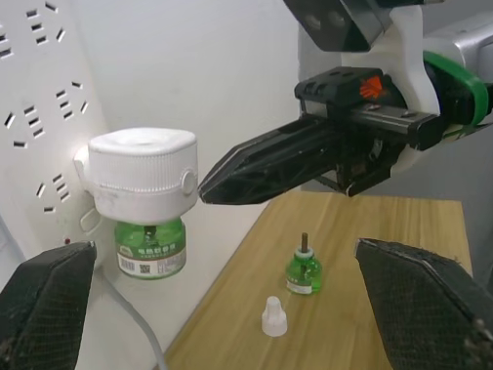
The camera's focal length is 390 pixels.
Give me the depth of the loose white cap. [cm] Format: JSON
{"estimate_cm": 41.1}

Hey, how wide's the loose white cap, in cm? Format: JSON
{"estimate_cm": 2.6}

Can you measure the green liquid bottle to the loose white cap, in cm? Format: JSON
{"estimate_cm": 23.9}

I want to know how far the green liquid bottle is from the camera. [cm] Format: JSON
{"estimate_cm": 22.0}

